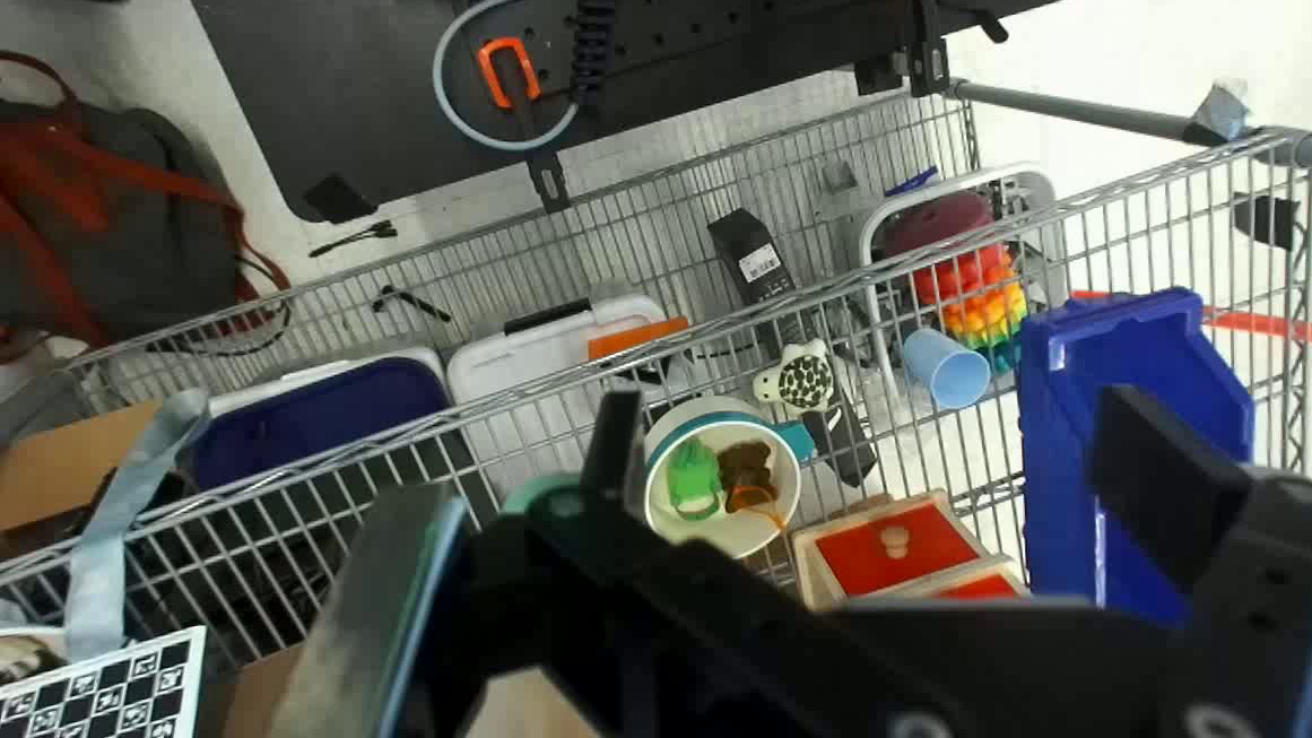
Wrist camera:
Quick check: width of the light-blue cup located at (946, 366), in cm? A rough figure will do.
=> Roughly 5 centimetres
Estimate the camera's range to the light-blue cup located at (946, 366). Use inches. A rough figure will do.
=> Roughly 27 inches
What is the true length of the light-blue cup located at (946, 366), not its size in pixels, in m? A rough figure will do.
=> Roughly 0.08 metres
